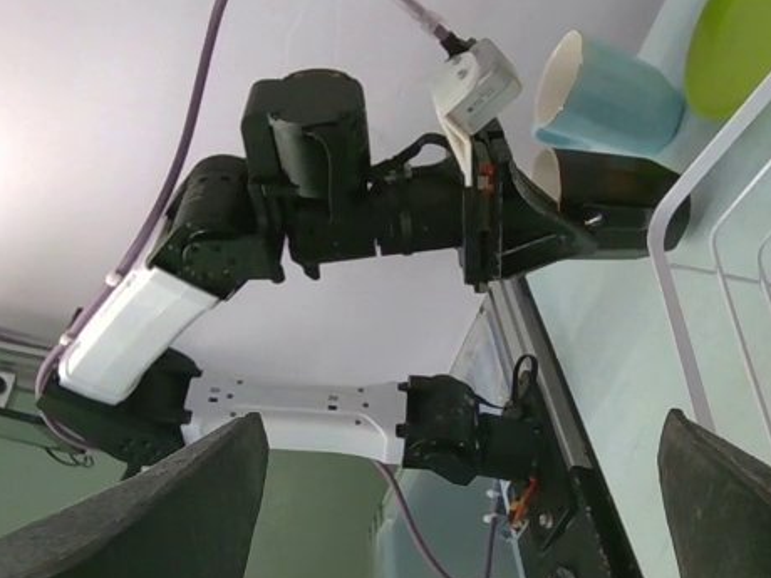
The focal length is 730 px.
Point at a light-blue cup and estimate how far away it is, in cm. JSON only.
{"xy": [607, 101], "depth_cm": 59.7}
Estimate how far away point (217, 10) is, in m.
0.71
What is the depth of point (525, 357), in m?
0.77
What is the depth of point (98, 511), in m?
0.09
